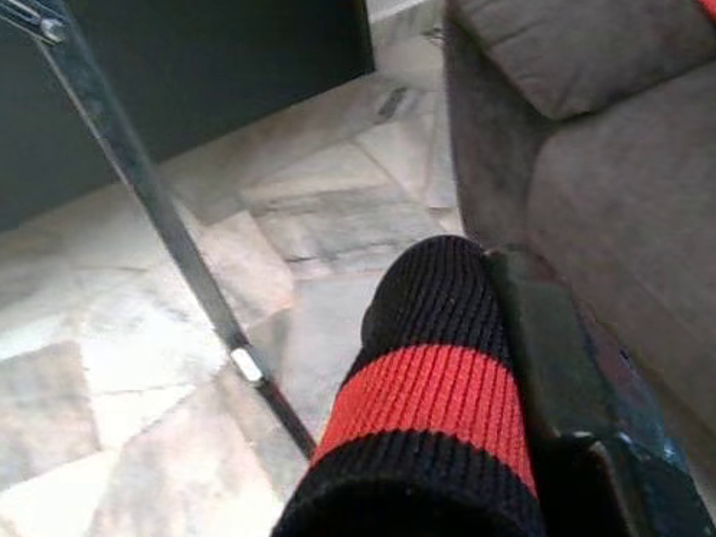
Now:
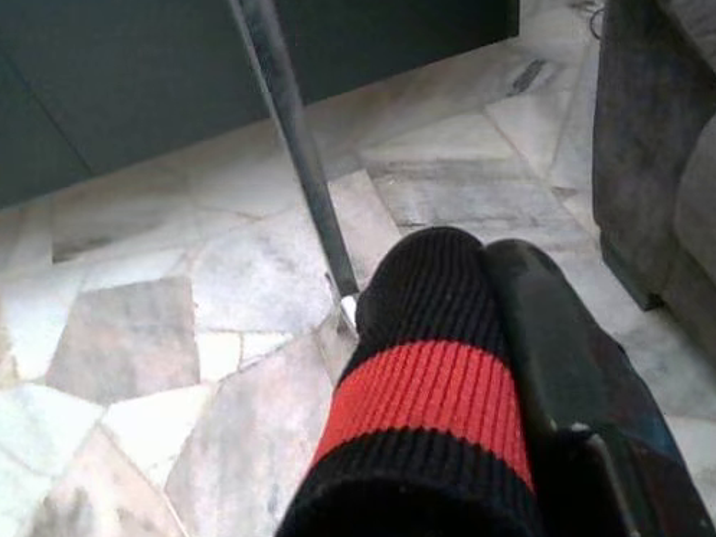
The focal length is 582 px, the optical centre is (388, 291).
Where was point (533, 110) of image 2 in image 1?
[401, 135]
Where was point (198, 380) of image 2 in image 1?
[99, 447]
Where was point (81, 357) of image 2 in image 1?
out of view
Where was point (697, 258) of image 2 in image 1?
[552, 268]
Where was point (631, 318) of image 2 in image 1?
hidden
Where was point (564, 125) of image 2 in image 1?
[431, 148]
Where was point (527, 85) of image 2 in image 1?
[393, 112]
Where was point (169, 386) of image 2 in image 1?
[67, 459]
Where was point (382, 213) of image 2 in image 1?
[269, 252]
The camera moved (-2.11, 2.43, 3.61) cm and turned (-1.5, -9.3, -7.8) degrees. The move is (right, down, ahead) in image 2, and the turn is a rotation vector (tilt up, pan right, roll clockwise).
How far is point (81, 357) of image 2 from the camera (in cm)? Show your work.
Match in image 1: out of view, so can't triangulate
Depth: about 100.4 cm
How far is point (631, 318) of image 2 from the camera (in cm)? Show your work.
Match in image 1: hidden, so can't triangulate
Depth: about 87.1 cm
